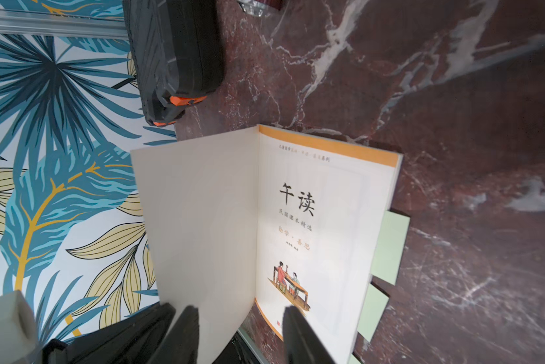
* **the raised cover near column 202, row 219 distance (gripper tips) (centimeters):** 13.0
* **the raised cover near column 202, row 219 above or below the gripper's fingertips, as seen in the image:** above
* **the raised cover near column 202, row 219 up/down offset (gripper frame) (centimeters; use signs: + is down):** 3.3
